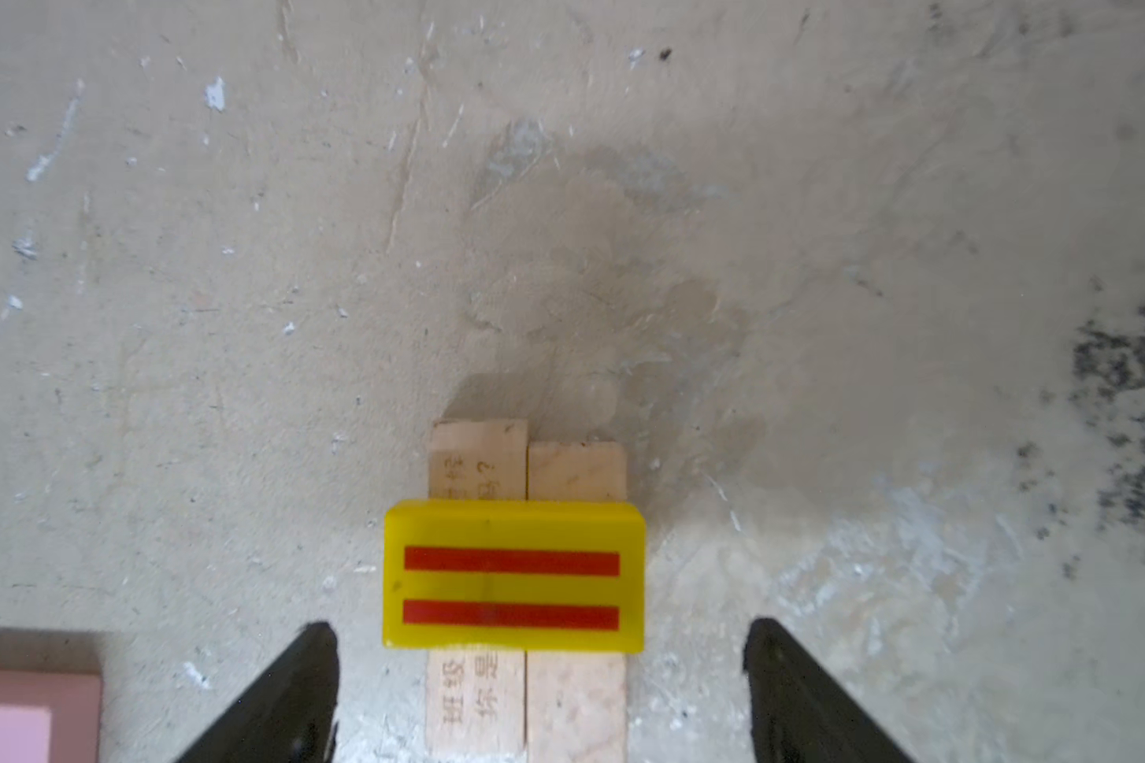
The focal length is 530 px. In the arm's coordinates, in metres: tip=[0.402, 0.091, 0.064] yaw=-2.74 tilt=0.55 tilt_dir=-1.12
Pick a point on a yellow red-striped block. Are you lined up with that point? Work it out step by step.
Yellow red-striped block: pixel (514, 579)
Spot straight below the gripper: (536, 606)
Gap right in the picture ≈ -0.005 m
Gap up in the picture ≈ 0.005 m
Picture right, in the arm's axes = (cos(yaw), sin(yaw)) = (cos(-2.74), sin(-2.74)) = (-0.920, -0.391)
Picture up, in the arm's axes = (-sin(yaw), cos(yaw)) = (0.391, -0.920)
Move = gap right * picture right + gap up * picture up = -0.005 * (-0.920, -0.391) + 0.005 * (0.391, -0.920) = (0.007, -0.003) m
New position = tip + move = (0.402, 0.091) + (0.007, -0.003) = (0.409, 0.088) m
Distance to move = sqrt(0.007^2 + (-0.003)^2) = 0.008 m
Lined up (within 0.02 m)? 0.008 < 0.02, so yes
